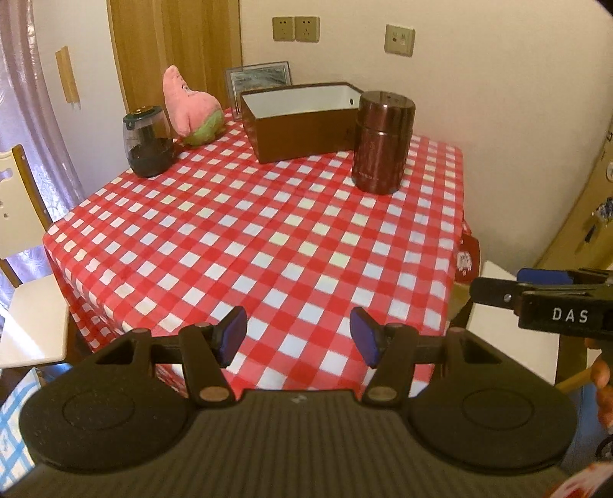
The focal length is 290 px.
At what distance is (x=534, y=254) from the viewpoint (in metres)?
0.83

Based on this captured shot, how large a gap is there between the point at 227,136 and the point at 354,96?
397 millimetres

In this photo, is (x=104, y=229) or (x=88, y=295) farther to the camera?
(x=104, y=229)

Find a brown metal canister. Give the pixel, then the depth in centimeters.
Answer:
[383,142], 48.9 centimeters

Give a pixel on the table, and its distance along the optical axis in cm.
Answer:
(268,238), 47.5 cm

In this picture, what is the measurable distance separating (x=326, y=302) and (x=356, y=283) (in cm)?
5.5

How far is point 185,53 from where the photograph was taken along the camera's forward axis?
0.66 m

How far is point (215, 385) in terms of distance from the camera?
0.06 m

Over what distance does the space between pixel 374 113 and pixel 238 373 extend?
0.46 m

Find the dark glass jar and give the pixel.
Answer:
(148, 144)

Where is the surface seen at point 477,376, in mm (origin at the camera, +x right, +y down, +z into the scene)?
(45, 34, 58)

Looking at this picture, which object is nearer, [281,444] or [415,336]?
[281,444]

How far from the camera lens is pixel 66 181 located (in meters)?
1.07

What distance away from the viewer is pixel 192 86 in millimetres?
750

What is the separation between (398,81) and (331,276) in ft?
2.19

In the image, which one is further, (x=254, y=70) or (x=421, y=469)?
(x=254, y=70)

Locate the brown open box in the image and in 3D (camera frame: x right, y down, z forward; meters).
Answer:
(303, 119), at (0.004, -0.278, 0.598)

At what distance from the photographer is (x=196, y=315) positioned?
0.36m

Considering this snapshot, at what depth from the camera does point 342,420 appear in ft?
0.17

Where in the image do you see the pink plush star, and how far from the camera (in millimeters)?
(190,105), 646 millimeters

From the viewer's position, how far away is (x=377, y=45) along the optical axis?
67.6cm

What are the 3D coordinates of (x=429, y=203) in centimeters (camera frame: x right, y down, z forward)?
(26.4, -8.5, 55.0)
